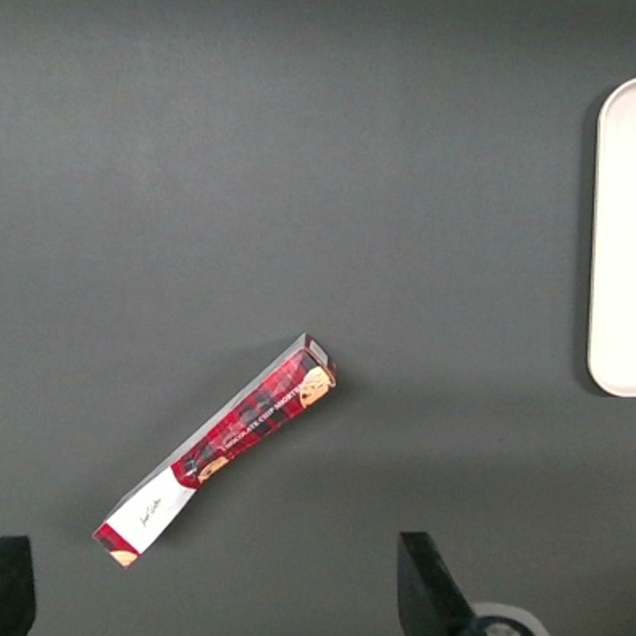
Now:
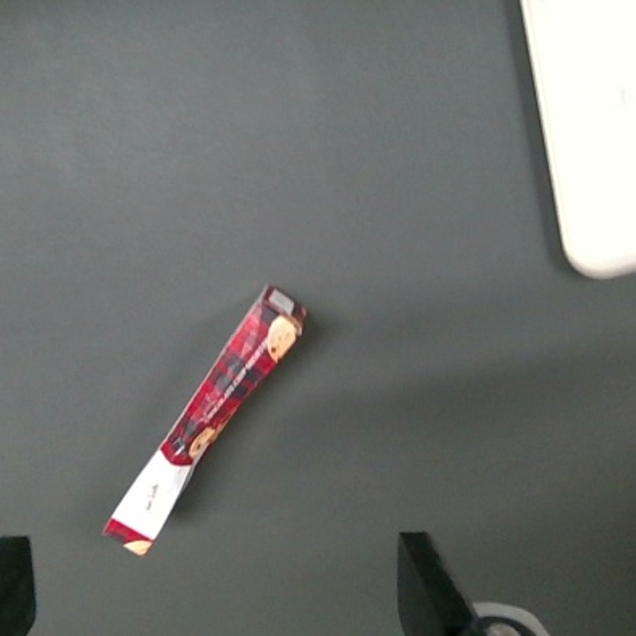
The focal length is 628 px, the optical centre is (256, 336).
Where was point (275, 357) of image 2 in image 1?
[304, 403]
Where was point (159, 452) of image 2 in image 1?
[168, 469]
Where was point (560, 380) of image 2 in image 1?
[559, 484]
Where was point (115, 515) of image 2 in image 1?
[109, 521]
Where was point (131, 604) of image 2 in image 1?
[95, 611]
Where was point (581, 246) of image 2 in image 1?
[605, 363]
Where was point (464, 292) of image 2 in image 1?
[487, 381]
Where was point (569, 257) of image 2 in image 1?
[590, 369]
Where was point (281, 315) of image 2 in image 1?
[319, 365]
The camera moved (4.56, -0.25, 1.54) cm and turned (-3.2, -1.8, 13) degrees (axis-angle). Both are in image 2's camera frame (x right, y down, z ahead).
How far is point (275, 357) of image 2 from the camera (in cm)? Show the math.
Match in image 1: (304, 403)
Lens distortion: small
Without the rotation = (304, 403) rotated by (3.2, 1.8, -13) degrees = (333, 353)
Shift in x = 333 - 275 = 58 px
Pixels from centre = 333 - 256 = 77 px
Depth = (focal length * move right - pixels from centre * move ahead) / shift = (628 * 4.56 - 77 * 1.54) / 58 = (2863.68 - 118.58) / 58 = 2745.1 / 58 = 47.3 cm
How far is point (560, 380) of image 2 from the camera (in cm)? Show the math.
Match in image 1: (559, 484)
Lens distortion: small
Without the rotation = (559, 484) rotated by (3.2, 1.8, -13) degrees = (603, 375)
Shift in x = 603 - 560 = 43 px
Pixels from centre = 603 - 256 = 347 px
Depth = (focal length * move right - pixels from centre * move ahead) / shift = (628 * 4.56 - 347 * 1.54) / 43 = (2863.68 - 534.38) / 43 = 2329.3 / 43 = 54.2 cm
